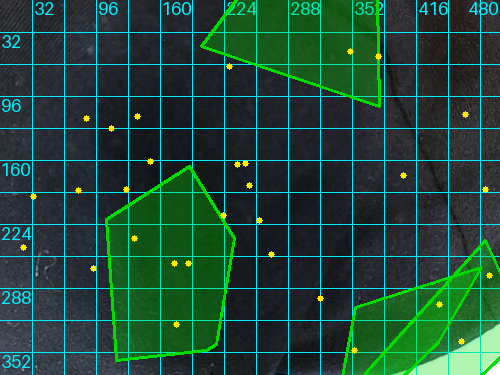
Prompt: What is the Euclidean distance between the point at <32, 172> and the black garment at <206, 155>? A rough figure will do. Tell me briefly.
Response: The point at <32, 172> and the black garment at <206, 155> are 4 centimeters apart.

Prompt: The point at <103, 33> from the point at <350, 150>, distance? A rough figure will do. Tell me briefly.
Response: The point at <103, 33> and the point at <350, 150> sit about 5 centimeters from each other.

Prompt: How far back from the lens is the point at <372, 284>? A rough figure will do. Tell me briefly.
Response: The point at <372, 284> has a depth from the camera of 9 centimeters.

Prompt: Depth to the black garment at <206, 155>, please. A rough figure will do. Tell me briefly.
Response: Measured from the camera, the black garment at <206, 155> is 7 centimeters away.

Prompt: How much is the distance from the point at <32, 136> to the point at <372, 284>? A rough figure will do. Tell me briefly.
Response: Going straight from the point at <32, 136> to the point at <372, 284> covers 9 centimeters.

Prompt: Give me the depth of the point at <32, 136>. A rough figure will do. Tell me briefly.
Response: Looking through the camera, the point at <32, 136> is about 7 centimeters away.

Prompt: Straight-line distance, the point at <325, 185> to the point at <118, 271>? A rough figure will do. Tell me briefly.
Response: The estimated distance from the point at <118, 271> to the point at <325, 185> is 5 centimeters.

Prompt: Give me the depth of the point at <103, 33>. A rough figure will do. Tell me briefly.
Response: The distance between the lens and the point at <103, 33> is 6 centimeters.

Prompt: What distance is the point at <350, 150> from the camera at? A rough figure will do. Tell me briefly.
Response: The camera is separated from the point at <350, 150> by 8 centimeters.

